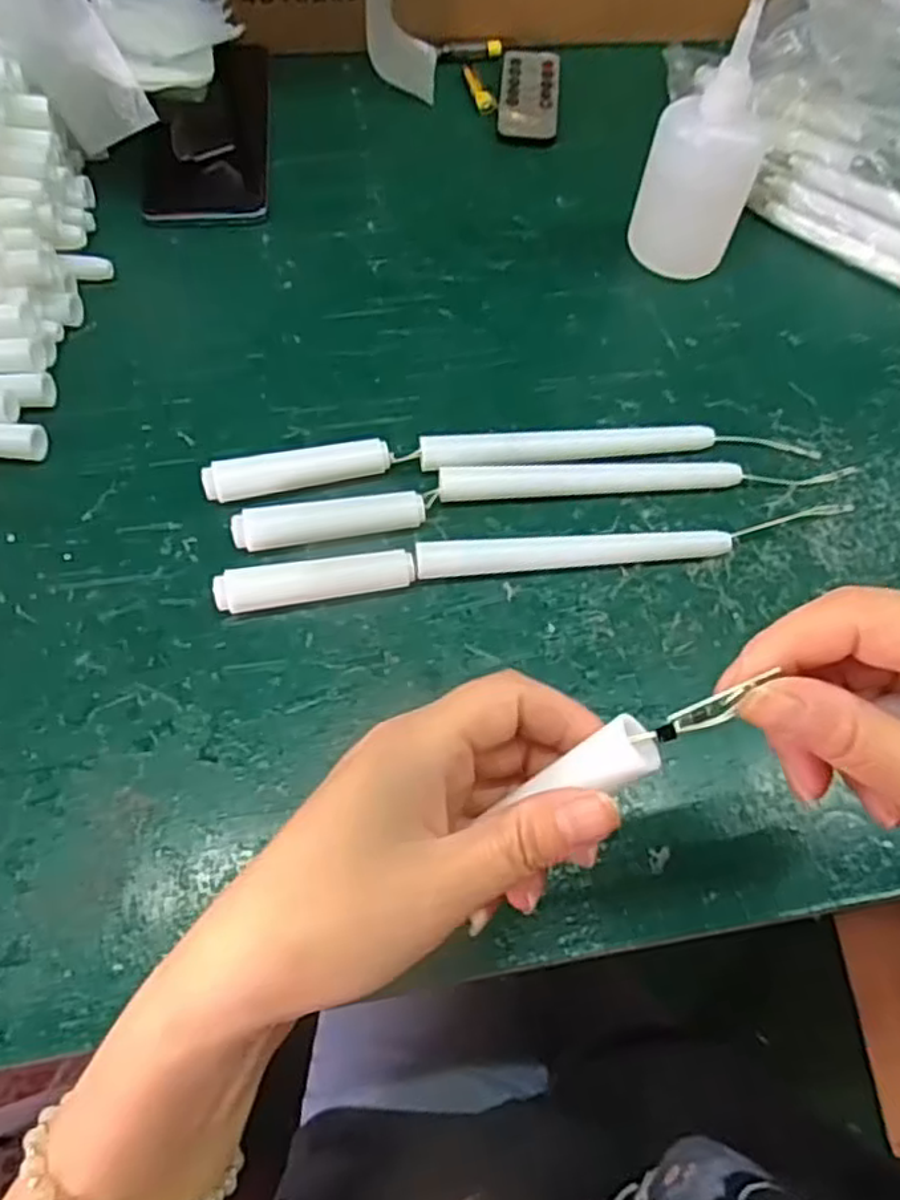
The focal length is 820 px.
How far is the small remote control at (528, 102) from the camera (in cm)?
54.5
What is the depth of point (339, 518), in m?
0.379
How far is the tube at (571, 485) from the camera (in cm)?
40.8
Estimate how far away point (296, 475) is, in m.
0.390
